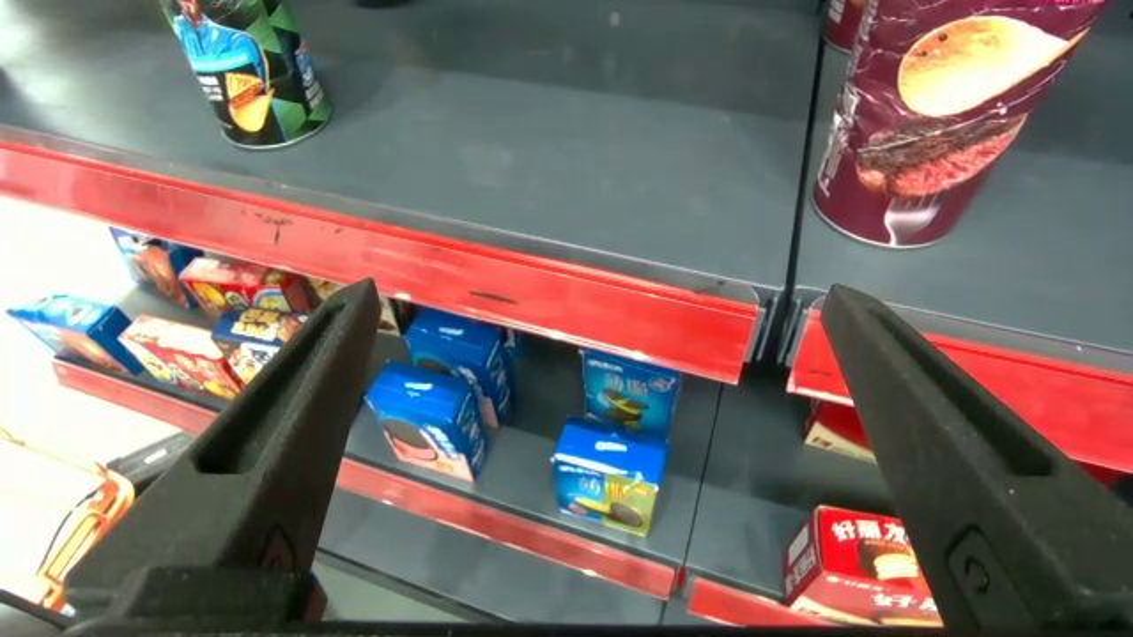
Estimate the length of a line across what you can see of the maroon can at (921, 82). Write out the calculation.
True span ~ 7.2 cm
Opposite edges: (858, 40), (1012, 142)
Span in pixels = sqrt((1012 - 858)**2 + (142 - 40)**2) = 185 px
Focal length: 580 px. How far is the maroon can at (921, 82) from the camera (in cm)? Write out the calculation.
Depth = focal length * true span / span in pixels = 580 * 7.2 / 185 = 22.6 cm
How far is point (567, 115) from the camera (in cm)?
36.8
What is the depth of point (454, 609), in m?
0.889
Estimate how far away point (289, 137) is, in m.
0.350
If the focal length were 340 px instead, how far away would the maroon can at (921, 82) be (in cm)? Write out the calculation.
Depth = focal length * true span / span in pixels = 340 * 7.2 / 185 = 13.2 cm
